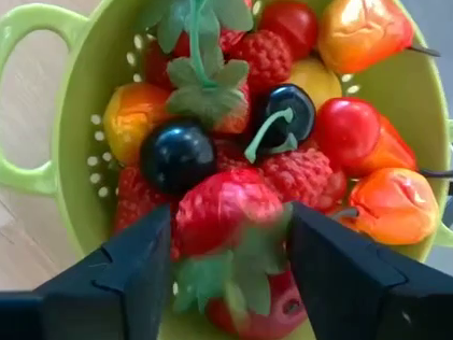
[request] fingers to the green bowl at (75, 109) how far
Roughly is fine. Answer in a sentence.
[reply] From the end effector fingertips to the green bowl at (75, 109) it is 6 centimeters.
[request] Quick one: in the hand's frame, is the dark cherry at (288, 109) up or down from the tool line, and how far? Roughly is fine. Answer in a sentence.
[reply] In the tool frame, the vertical correction needed to align with the dark cherry at (288, 109) is 3 centimeters up.
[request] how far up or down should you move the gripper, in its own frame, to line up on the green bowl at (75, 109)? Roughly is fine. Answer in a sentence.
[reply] The up/down move of the end effector in its own frame that lines it up with the green bowl at (75, 109) is 3 centimeters up.
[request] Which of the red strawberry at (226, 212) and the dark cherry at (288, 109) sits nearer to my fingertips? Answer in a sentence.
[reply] Given the red strawberry at (226, 212) and the dark cherry at (288, 109), the closer one to the gripper is the red strawberry.
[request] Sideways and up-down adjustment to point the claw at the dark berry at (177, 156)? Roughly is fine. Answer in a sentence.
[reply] Centering the claw on the dark berry at (177, 156) means moving it 2 centimeters left and 2 centimeters up.
